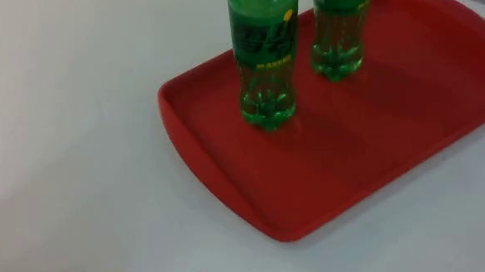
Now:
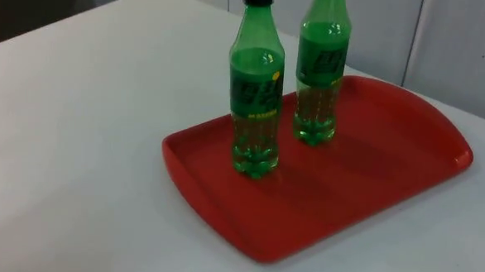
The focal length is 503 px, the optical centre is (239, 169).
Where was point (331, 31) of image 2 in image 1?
out of view
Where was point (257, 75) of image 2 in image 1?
[264, 18]
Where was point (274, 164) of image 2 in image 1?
[291, 113]
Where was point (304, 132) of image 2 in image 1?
[324, 66]
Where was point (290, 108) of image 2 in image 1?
[307, 32]
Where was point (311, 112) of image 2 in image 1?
[333, 39]
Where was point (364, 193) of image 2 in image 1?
[400, 140]
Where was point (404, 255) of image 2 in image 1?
[449, 220]
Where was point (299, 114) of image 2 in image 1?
[318, 44]
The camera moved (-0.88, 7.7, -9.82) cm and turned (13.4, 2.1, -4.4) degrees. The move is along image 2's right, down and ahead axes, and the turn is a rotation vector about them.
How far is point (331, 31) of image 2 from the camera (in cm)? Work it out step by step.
Match in image 1: out of view, so can't triangulate
Depth ~ 59.2 cm
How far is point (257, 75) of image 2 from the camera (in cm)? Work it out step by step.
Match in image 1: (264, 18)
Lens distortion: small
Without the rotation = (264, 18) rotated by (-13.4, -2.1, 4.4) degrees = (251, 141)
Disparity in y = 141 - 75 = 66 px
Pixels from centre = 141 - 169 = -28 px
Depth = (focal length * move down - pixels from centre * move ahead) / disparity = (503 * 7.7 - (-28) * (-9.82)) / 66 = (3873.1 - 274.96) / 66 = 3598.14 / 66 = 54.5 cm
